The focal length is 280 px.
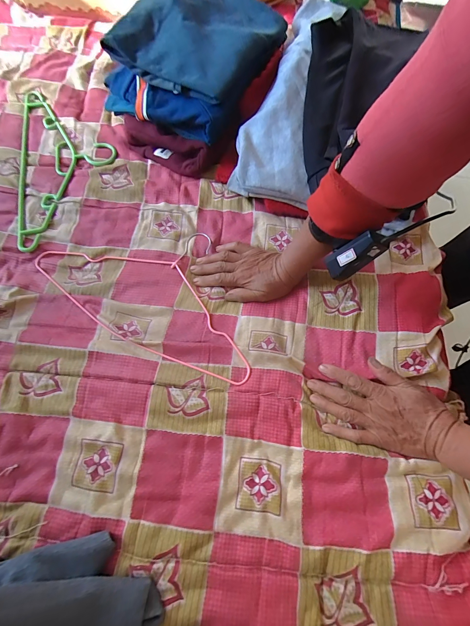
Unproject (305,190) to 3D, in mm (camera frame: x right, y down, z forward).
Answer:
(113, -197, 452)

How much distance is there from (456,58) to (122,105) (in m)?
0.535

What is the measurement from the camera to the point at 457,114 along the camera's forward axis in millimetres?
192

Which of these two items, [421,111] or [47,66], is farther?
[47,66]

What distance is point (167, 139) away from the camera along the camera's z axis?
0.517 metres

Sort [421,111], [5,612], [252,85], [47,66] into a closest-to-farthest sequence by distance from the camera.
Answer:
[421,111] → [5,612] → [252,85] → [47,66]

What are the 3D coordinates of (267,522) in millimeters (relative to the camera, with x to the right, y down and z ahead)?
(38, 244, 327)

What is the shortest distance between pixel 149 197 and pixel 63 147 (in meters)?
0.212

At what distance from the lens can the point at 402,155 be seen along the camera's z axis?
235 mm

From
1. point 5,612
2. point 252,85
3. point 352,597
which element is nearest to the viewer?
point 5,612

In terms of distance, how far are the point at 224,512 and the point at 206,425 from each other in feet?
0.325

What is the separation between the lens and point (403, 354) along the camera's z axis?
0.395 m

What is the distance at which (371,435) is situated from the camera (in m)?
0.350

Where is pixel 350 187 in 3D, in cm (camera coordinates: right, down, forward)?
(11.6, -12.7, 28.4)

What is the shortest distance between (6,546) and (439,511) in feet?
1.629

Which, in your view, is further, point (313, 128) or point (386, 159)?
point (313, 128)

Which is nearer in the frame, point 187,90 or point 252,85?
point 187,90

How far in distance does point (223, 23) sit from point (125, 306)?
52.9 centimetres

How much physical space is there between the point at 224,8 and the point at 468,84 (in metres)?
0.569

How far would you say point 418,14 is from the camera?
1.848 metres

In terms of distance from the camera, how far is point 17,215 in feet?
1.576

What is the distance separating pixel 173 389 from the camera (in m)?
0.387

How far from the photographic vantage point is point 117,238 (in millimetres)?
474
